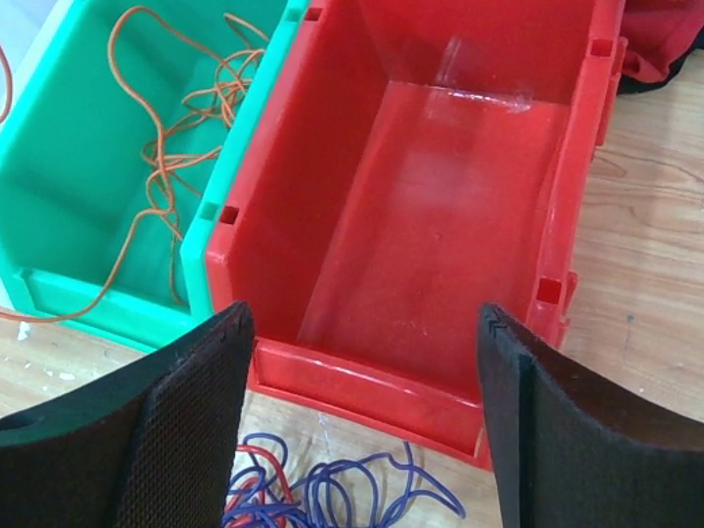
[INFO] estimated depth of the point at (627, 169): 253 millimetres
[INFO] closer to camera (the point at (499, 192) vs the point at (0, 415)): the point at (499, 192)
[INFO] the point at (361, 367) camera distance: 215 millimetres
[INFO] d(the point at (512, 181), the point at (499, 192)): 8 millimetres
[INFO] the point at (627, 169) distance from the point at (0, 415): 332 millimetres
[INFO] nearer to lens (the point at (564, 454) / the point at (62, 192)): the point at (564, 454)
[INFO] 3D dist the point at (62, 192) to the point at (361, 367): 172 millimetres
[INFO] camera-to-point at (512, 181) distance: 264 millimetres
